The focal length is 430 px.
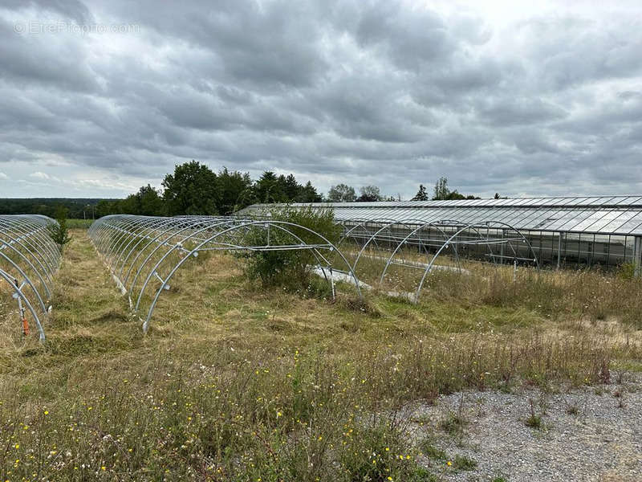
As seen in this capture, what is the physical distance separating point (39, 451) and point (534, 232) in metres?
20.0

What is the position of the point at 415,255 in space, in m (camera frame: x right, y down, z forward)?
(4.64, 0.69, 21.20)

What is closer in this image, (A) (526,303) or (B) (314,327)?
(B) (314,327)

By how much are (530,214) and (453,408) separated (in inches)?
745

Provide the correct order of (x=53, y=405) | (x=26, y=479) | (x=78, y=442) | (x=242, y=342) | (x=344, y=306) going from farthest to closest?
(x=344, y=306), (x=242, y=342), (x=53, y=405), (x=78, y=442), (x=26, y=479)

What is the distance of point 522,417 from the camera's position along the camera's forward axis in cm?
533

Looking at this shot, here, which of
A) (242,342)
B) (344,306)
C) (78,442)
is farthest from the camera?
(344,306)

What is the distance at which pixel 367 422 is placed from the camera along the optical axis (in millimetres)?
4770

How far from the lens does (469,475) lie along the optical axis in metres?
4.07

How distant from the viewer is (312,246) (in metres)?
12.1

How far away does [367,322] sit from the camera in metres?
10.6

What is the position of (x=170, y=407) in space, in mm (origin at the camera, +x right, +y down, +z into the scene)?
(-1673, 1851, 4789)

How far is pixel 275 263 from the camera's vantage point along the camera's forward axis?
13688mm

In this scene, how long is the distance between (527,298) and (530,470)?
957cm

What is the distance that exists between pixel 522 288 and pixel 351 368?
8.90 meters

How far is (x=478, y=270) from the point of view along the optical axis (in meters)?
16.2

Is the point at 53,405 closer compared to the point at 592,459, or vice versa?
the point at 592,459

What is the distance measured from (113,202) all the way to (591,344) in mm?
78415

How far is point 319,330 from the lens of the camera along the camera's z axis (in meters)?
9.84

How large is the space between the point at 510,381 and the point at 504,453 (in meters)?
2.19

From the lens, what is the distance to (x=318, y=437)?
4.02 metres

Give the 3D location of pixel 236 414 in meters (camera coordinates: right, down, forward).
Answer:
(-0.91, 1.87, 4.65)

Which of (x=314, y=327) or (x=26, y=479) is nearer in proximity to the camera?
(x=26, y=479)
